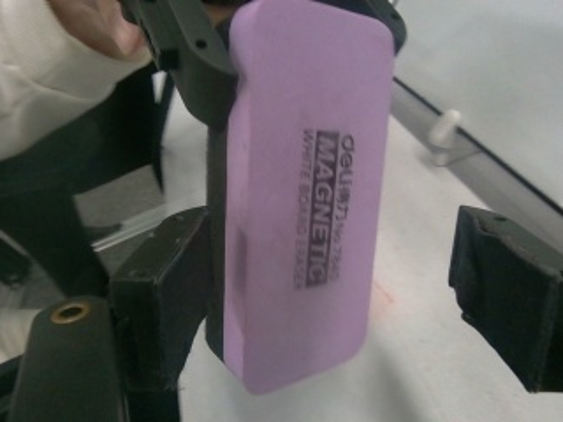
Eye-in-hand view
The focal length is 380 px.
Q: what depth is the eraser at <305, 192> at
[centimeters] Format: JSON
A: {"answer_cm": 10.9}
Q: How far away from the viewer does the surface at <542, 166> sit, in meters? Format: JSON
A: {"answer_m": 0.173}
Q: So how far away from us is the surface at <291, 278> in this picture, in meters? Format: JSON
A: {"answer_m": 0.111}
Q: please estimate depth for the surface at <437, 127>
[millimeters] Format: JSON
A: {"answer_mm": 227}
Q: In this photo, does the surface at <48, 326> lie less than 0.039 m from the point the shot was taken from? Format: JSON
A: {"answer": false}
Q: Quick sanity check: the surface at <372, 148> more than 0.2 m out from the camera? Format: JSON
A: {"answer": false}
